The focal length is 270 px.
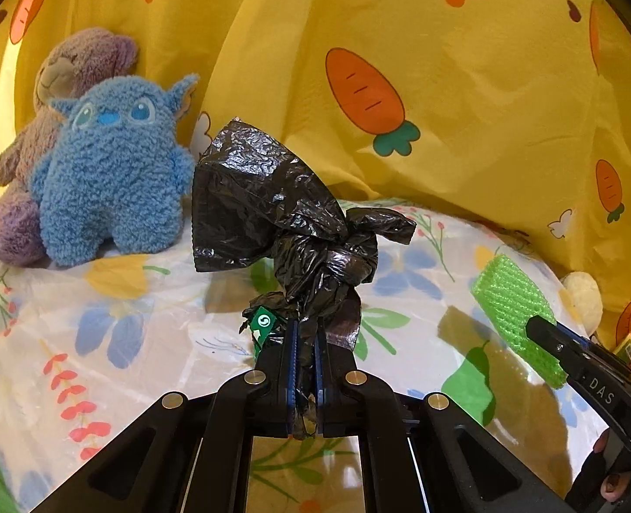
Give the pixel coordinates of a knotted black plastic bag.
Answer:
[282, 218]

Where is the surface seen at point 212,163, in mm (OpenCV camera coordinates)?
(-50, -46, 118)

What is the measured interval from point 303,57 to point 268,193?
17.9 cm

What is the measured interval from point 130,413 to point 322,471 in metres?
0.125

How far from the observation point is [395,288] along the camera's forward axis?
0.256 metres

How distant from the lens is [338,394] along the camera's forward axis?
72mm

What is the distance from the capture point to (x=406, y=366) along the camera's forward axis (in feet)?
0.616

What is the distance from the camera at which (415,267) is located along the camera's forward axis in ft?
0.938

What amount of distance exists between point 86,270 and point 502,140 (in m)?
0.476

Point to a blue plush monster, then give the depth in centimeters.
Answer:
[112,179], 17.8 centimeters

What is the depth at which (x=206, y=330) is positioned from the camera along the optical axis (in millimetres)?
181

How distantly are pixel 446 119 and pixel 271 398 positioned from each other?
1.151 ft

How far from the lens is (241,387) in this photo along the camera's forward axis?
2.76 inches

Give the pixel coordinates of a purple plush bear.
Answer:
(69, 66)

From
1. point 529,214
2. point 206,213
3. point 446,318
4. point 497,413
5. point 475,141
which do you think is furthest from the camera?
point 529,214

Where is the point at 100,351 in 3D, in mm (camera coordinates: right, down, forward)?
(-160, 70, 140)

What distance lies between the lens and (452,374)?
0.185 meters

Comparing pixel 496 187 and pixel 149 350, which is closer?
pixel 149 350

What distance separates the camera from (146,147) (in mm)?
196

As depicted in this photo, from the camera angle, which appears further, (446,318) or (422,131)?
(422,131)
